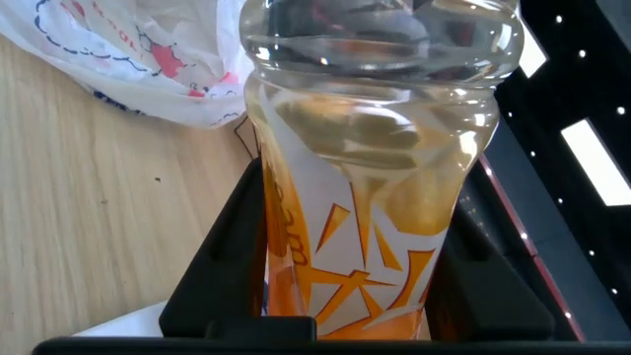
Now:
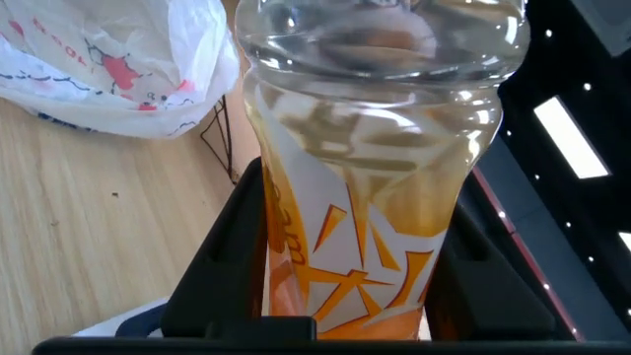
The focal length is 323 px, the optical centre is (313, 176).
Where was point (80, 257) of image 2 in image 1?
[125, 238]
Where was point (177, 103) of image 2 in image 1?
[222, 93]
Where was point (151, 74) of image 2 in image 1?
[194, 65]
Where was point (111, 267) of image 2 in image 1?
[153, 251]
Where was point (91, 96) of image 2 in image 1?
[147, 77]
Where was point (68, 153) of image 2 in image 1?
[118, 133]
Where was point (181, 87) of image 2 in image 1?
[224, 79]
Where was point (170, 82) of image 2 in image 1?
[212, 74]
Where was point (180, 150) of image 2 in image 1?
[217, 142]
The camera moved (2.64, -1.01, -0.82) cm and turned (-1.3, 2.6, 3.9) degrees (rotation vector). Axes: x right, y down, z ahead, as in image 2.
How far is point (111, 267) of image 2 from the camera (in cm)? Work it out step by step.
Match in image 1: (153, 251)
Lens distortion: small
Corrected for the turn = (153, 251) rotated by (1.3, -2.6, -3.9) degrees = (141, 256)
Shift in x = 141 - 111 = 30 px
Pixels from centre = 141 - 313 = -172 px
Depth = (focal length * move right - pixels from centre * move ahead) / shift = (323 * 2.64 - (-172) * (-0.82)) / 30 = (852.72 - 141.04) / 30 = 711.68 / 30 = 23.7 cm
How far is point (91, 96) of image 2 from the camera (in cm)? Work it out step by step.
Match in image 1: (147, 77)
Lens distortion: small
Corrected for the turn = (147, 77) rotated by (1.3, -2.6, -3.9) degrees = (120, 79)
Shift in x = 120 - 91 = 29 px
Pixels from centre = 120 - 313 = -193 px
Depth = (focal length * move right - pixels from centre * move ahead) / shift = (323 * 2.64 - (-193) * (-0.82)) / 29 = (852.72 - 158.26) / 29 = 694.46 / 29 = 23.9 cm
